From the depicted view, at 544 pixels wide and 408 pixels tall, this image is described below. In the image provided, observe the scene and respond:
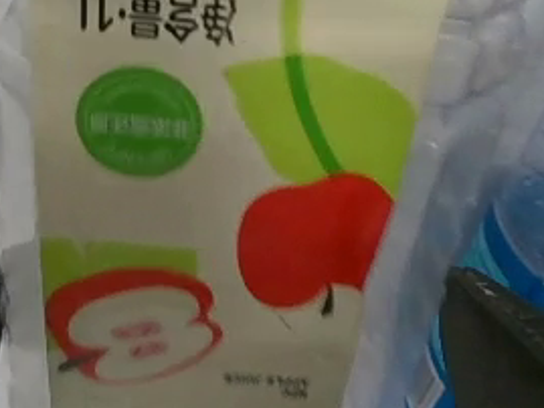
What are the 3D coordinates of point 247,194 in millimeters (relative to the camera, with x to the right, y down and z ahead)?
(-4, -1, 114)

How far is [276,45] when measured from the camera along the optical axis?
10.4 cm

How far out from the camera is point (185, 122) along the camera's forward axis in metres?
0.108

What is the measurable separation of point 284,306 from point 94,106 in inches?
1.69

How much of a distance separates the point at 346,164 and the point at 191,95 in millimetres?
24

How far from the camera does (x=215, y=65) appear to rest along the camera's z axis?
0.343 ft

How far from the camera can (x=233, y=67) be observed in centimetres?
10.5

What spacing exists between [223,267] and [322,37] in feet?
0.125

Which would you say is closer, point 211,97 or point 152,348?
point 211,97

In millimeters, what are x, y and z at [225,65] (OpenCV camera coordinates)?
(-6, -18, 105)

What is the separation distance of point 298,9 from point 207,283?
0.044m

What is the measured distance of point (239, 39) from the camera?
0.103 m

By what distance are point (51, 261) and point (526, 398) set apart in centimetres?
7.0

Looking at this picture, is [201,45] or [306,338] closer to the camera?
[201,45]

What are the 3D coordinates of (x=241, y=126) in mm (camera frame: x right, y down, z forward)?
(-4, -11, 109)

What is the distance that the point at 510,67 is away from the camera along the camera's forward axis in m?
0.193

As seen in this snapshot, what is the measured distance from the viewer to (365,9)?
0.103 meters

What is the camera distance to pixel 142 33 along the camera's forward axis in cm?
10.2

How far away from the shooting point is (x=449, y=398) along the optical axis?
0.628 ft

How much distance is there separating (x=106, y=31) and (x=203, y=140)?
0.020 metres
